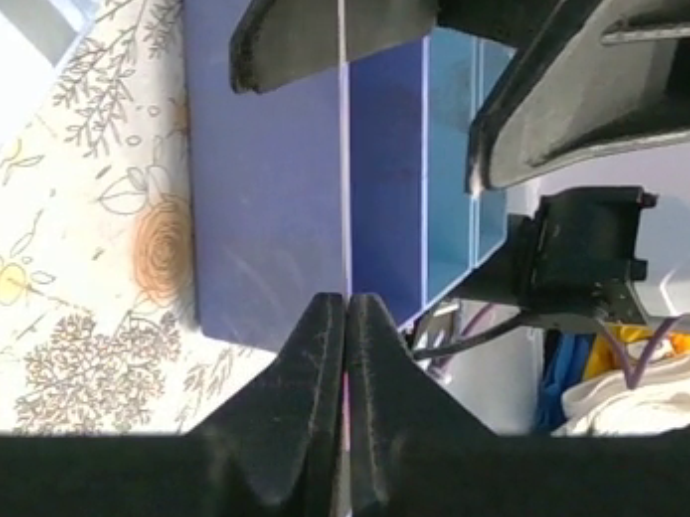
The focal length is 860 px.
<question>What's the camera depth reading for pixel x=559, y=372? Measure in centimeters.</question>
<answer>101.7</answer>
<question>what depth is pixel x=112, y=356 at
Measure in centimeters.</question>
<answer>31.3</answer>
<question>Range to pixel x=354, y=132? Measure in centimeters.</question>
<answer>38.3</answer>
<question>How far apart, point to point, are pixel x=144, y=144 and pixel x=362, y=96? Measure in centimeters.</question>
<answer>10.8</answer>
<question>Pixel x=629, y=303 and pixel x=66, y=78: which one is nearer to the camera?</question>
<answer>pixel x=66, y=78</answer>
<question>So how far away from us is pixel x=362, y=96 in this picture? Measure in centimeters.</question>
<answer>37.7</answer>
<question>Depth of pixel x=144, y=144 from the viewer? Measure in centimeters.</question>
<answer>31.3</answer>
